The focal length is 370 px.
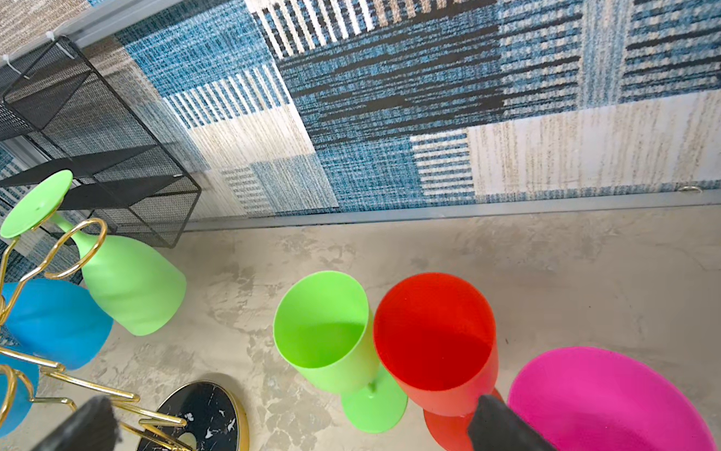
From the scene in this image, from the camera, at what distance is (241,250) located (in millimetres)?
632

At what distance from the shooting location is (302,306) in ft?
1.107

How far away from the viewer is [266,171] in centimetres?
61.0

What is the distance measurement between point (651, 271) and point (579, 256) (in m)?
0.058

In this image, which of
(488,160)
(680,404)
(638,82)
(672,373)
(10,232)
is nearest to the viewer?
(680,404)

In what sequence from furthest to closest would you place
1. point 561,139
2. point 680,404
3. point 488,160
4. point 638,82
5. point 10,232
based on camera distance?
point 488,160 > point 561,139 > point 638,82 > point 10,232 > point 680,404

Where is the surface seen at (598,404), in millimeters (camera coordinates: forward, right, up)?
(266, 144, -104)

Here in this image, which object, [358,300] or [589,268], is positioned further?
[589,268]

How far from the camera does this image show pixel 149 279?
34.2 cm

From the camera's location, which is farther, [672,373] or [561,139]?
[561,139]

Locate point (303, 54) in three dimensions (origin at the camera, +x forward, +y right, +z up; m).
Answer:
(0.444, -0.072, 0.198)

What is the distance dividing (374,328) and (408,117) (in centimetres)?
29.2

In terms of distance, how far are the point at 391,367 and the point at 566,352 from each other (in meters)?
0.105

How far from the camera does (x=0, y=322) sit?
0.717ft

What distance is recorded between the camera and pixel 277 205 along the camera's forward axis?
2.185ft

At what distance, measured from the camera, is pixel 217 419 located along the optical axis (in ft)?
1.411

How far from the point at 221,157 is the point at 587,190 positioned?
529 millimetres

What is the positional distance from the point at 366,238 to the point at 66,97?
44.6cm

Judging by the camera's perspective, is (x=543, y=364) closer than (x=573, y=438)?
Yes

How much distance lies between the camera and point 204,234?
2.271ft

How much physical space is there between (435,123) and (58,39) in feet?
1.640

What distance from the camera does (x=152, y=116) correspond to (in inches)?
22.11

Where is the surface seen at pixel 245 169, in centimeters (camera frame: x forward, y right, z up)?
(61.6, -20.3, 9.1)
